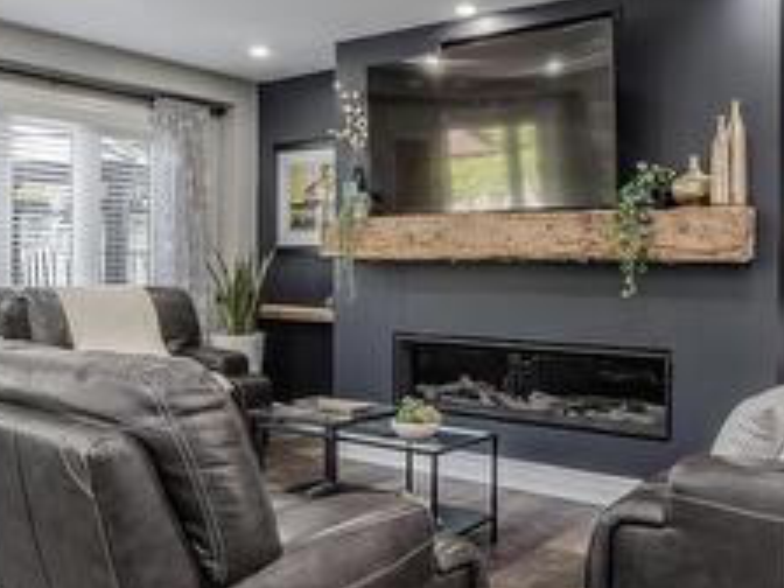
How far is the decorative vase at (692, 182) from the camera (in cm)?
412.5
